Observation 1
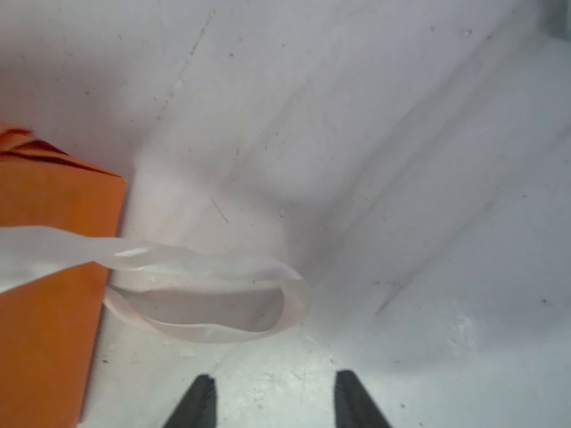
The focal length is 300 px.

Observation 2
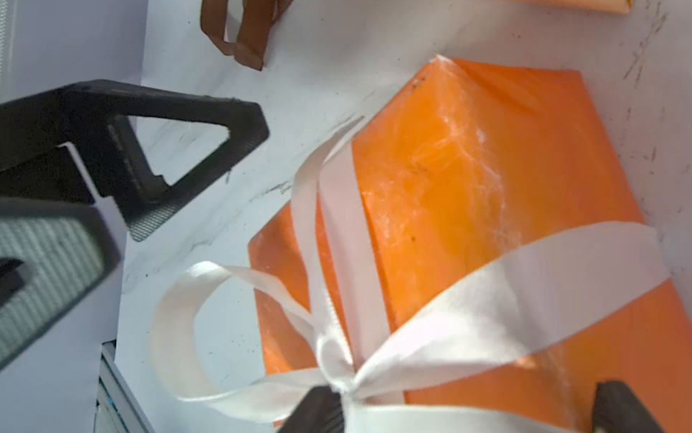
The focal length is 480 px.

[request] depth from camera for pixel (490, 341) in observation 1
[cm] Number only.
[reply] 12.6
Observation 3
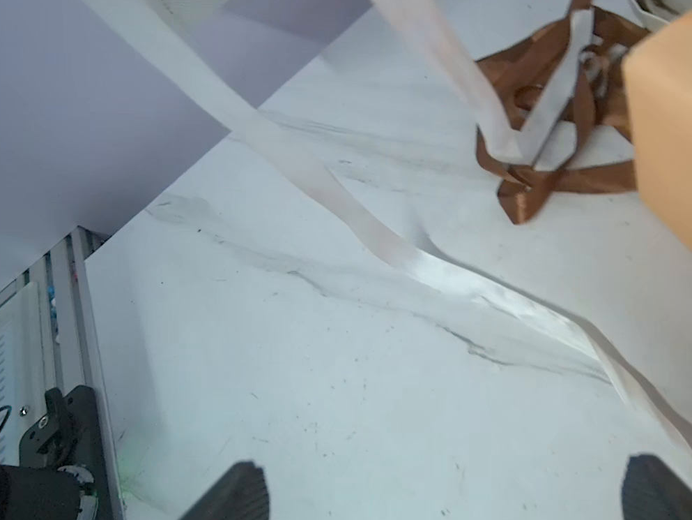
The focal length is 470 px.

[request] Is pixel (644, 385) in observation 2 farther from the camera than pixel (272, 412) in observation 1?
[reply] No
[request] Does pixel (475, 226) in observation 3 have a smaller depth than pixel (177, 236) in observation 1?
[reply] No
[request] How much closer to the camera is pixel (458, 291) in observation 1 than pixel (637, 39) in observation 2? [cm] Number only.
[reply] 2.1
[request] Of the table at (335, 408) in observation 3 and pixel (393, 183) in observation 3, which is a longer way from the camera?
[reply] pixel (393, 183) in observation 3
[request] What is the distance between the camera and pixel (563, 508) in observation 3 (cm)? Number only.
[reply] 24.4
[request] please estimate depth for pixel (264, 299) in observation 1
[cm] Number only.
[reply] 14.2
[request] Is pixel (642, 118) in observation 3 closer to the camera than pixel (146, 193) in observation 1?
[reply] No
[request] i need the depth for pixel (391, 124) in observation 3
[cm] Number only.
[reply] 43.7
